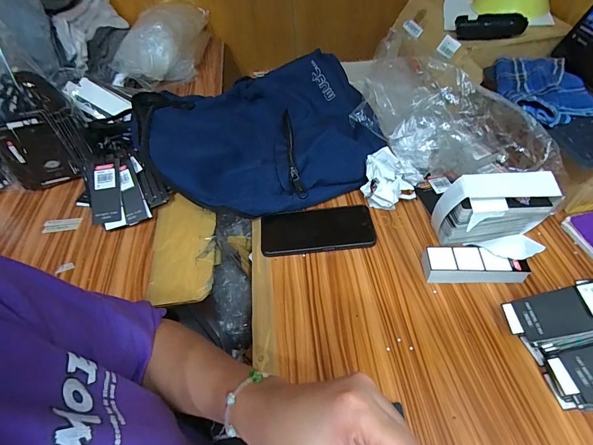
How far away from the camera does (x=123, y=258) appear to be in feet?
1.718

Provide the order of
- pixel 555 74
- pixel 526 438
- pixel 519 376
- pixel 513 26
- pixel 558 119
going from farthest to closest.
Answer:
1. pixel 513 26
2. pixel 555 74
3. pixel 558 119
4. pixel 519 376
5. pixel 526 438

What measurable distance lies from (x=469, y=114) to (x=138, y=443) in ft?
1.550

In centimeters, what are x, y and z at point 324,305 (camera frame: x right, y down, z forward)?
(3.7, 11.0, 43.6)

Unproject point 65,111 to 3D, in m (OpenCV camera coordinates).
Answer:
(-0.407, -0.196, 0.583)

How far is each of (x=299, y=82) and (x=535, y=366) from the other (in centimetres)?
58.2

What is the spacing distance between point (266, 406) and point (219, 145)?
1.548 feet

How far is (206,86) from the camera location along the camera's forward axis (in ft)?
2.872

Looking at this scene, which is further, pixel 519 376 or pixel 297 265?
pixel 297 265

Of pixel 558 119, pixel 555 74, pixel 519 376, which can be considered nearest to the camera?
pixel 519 376

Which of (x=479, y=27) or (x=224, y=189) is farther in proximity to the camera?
(x=479, y=27)

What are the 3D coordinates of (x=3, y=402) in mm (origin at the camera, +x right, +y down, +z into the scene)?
(-151, 93, 171)

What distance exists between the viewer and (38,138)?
0.556 metres

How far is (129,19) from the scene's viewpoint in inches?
39.44

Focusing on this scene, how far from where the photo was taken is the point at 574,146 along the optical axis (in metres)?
0.443

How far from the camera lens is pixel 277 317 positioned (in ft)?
1.425

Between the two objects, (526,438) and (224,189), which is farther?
(224,189)

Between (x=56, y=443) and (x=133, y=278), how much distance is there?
0.328 m

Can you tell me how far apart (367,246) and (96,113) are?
58.9 centimetres

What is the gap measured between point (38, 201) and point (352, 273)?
59.4 centimetres

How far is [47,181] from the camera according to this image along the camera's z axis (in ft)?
2.030

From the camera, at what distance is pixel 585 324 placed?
1.113 feet

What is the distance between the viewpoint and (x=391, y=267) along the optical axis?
0.469m
